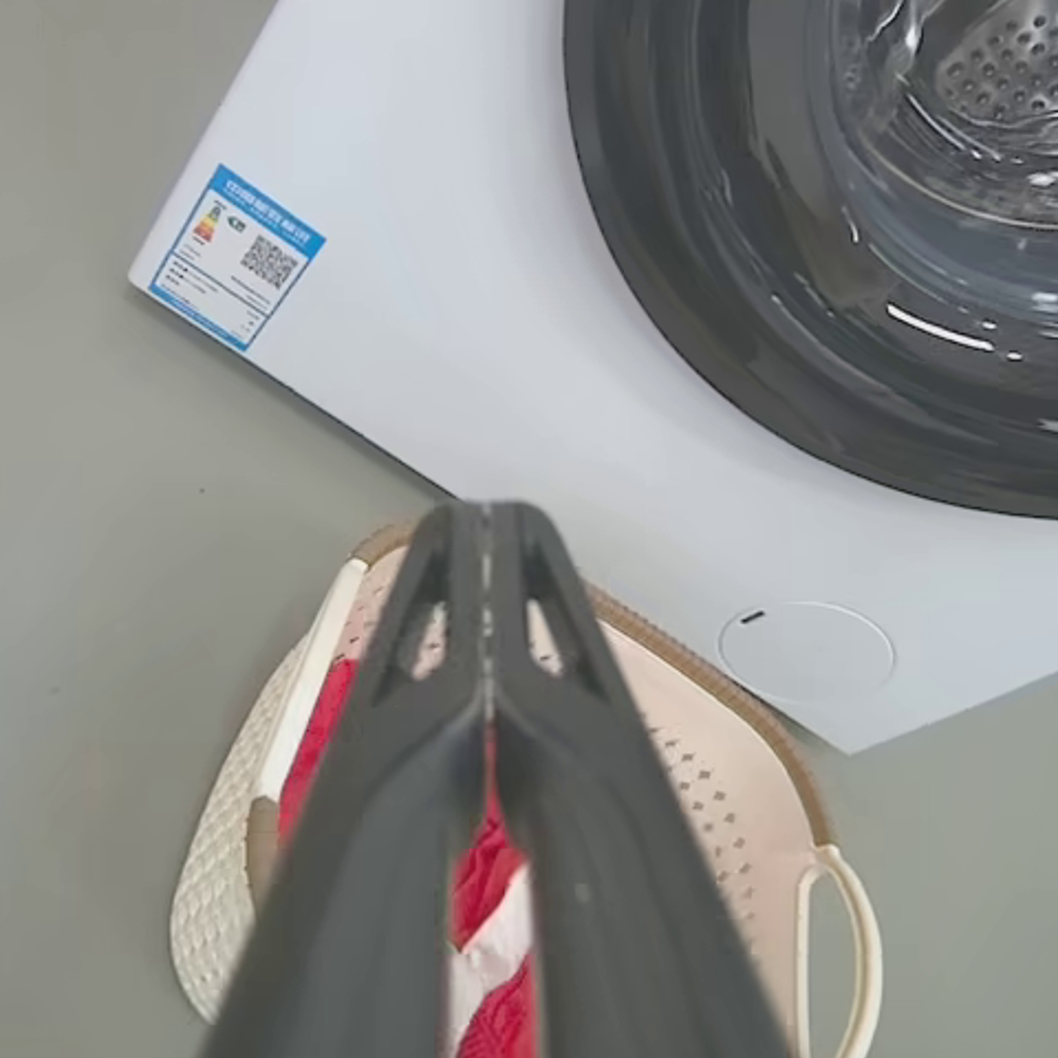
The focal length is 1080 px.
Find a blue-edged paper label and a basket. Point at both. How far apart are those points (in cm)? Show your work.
Blue-edged paper label: at (245, 245), depth ≈ 62.7 cm
Basket: at (735, 768), depth ≈ 57.8 cm
Offset in the image plane ≈ 39.9 cm
Depth offset = 62.7 - 57.8 = 4.9 cm
Total distance = sqrt(offset in the image plane^2 + depth offset^2) = sqrt(39.9^2 + 4.9^2) = 40.2 cm
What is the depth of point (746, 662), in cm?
75.9
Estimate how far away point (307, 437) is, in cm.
70.1
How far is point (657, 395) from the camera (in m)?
0.617
